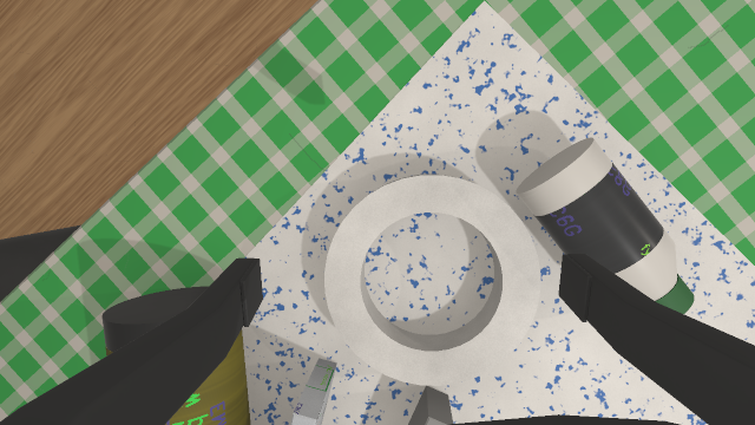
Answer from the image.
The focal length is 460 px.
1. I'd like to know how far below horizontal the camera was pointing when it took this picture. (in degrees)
around 83 degrees
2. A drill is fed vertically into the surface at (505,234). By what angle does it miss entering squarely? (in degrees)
around 0 degrees
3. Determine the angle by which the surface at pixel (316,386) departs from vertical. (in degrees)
around 0 degrees
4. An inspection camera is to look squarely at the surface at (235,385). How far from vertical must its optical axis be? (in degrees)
around 79 degrees
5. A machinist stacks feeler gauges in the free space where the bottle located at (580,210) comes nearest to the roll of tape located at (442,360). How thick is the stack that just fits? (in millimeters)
around 7mm
